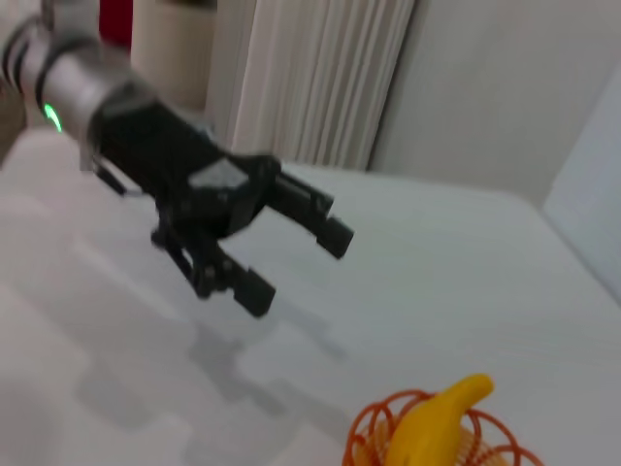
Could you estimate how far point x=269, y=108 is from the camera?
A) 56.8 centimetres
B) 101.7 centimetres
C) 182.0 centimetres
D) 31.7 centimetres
C)
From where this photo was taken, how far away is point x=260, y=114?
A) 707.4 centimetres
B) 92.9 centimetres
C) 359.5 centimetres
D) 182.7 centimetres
D)
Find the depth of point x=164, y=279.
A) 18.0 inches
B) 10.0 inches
A)
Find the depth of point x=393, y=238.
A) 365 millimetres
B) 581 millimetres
B)
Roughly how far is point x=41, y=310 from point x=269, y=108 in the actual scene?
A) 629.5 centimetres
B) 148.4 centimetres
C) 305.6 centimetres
B)
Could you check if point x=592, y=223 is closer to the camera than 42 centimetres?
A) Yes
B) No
B)
